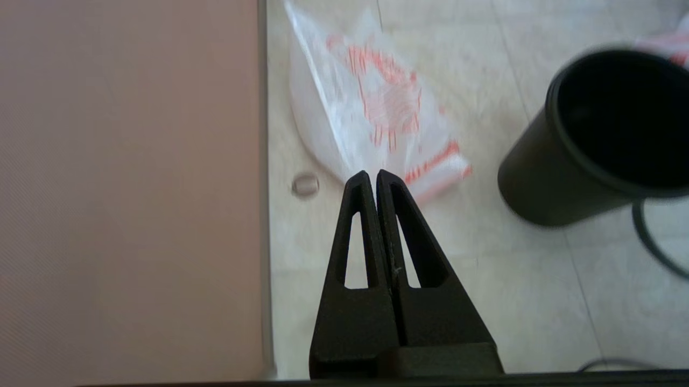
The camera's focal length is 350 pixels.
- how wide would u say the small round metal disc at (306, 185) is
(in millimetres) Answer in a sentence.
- The width of the small round metal disc at (306, 185) is 62 millimetres.
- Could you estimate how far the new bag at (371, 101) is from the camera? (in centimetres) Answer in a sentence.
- The distance between the lens and the new bag at (371, 101) is 71.7 centimetres.
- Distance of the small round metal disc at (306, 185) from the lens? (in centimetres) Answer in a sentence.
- The small round metal disc at (306, 185) lies at roughly 76.3 centimetres from the camera.
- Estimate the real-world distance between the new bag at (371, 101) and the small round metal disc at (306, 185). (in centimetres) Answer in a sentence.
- The direct distance between the new bag at (371, 101) and the small round metal disc at (306, 185) works out to 22.6 centimetres.
